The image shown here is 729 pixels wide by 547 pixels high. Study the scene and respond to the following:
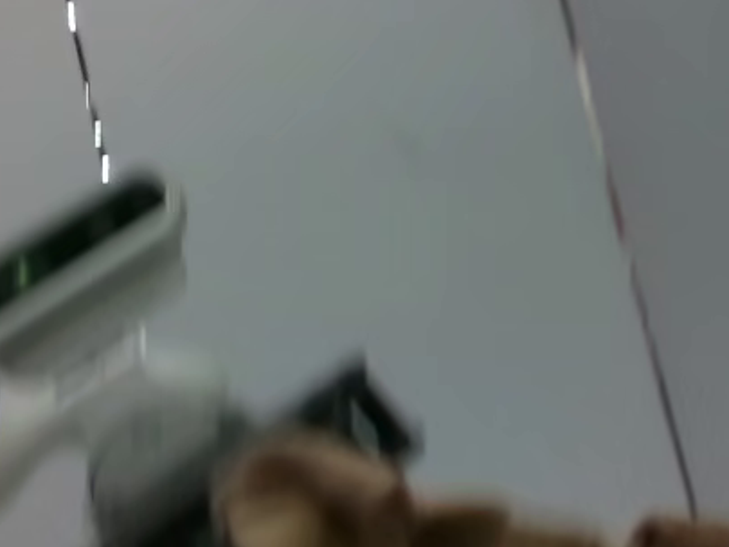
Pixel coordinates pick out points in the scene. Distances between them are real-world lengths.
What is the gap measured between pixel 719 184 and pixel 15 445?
51.9cm

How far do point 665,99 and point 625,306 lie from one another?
0.181m

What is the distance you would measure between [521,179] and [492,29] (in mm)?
124

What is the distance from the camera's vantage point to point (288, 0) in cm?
83.7

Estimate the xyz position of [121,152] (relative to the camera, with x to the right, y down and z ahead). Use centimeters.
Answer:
(-17.6, -8.8, 79.5)

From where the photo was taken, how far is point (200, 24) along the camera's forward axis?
81.8 cm

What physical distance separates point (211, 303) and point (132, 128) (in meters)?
0.140

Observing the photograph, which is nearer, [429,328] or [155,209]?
[155,209]

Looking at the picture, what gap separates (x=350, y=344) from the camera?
2.704 feet

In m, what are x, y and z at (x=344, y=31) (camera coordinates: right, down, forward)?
(-0.015, -0.189, 0.846)

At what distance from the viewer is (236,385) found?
79.7 cm

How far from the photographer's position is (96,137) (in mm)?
792

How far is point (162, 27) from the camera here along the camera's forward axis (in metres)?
0.811

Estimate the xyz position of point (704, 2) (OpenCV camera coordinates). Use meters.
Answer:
(0.229, -0.183, 0.728)

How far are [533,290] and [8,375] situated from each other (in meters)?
0.577

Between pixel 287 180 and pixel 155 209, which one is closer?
pixel 155 209

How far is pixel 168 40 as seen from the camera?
81.1cm

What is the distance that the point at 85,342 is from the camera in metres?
0.361

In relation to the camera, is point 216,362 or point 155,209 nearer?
point 155,209

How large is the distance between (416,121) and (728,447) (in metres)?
0.343

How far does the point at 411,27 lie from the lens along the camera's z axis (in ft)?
2.821
